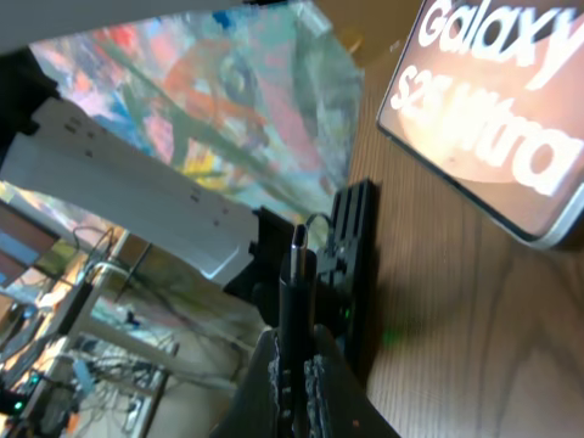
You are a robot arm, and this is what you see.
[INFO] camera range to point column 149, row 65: 37.6 inches
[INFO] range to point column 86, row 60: 39.0 inches
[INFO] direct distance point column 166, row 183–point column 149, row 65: 30.3 inches
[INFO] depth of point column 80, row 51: 38.1 inches
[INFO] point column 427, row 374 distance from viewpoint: 14.0 inches
